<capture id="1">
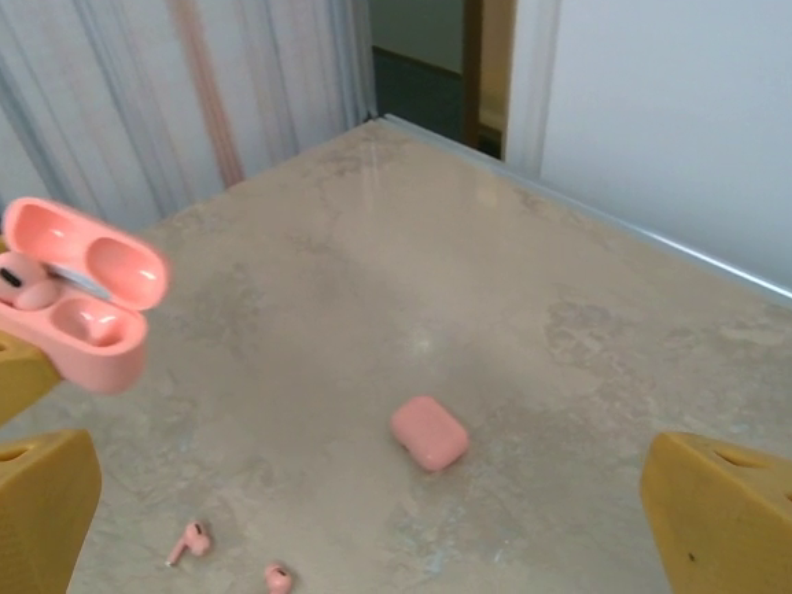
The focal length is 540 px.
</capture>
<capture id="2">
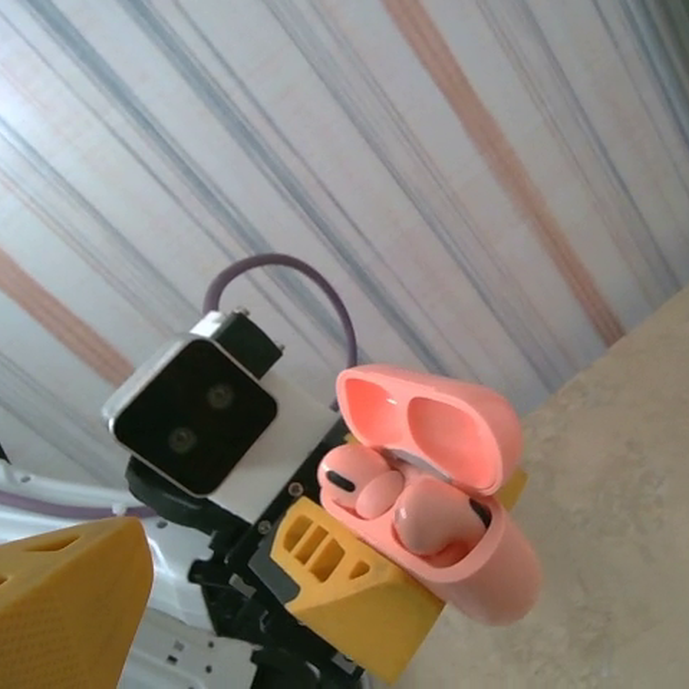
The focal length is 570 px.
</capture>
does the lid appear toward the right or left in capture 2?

Right

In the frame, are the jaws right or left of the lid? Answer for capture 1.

Right

